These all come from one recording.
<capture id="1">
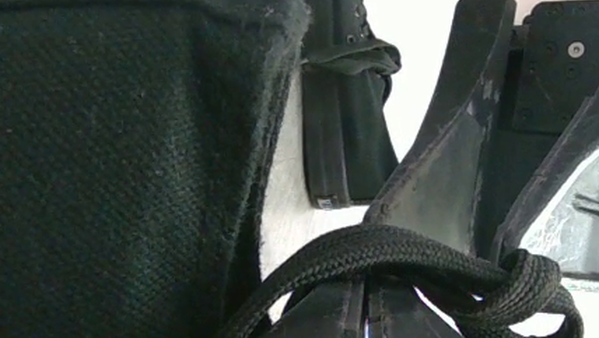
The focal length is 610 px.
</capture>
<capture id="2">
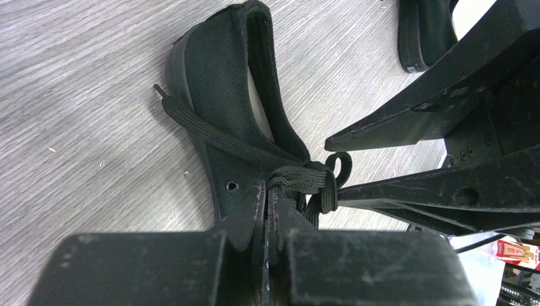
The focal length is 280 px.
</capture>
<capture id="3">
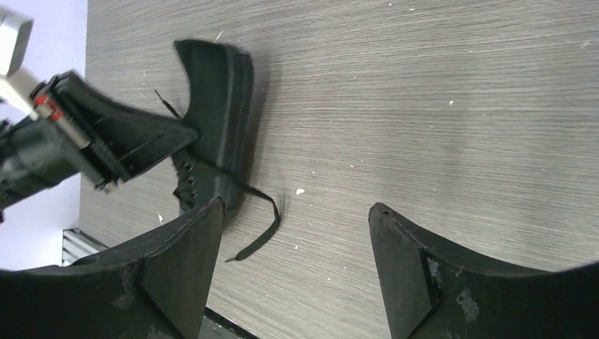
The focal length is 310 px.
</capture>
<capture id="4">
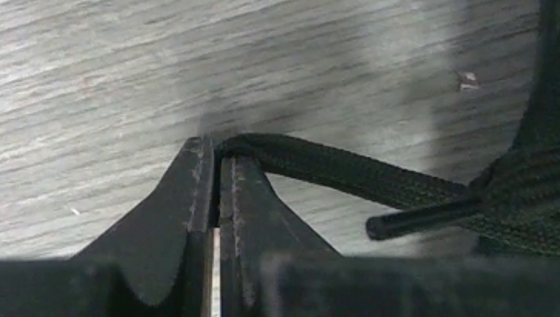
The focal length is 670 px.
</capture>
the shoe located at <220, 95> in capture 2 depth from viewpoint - 159mm
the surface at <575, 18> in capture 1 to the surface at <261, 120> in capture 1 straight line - 175mm
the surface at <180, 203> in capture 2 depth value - 196mm
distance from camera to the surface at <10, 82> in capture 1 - 72mm
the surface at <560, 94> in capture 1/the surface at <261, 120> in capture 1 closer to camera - The surface at <261, 120> in capture 1
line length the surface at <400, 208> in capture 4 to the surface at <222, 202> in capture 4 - 50mm
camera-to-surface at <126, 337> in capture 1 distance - 80mm
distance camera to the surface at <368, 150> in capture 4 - 152mm
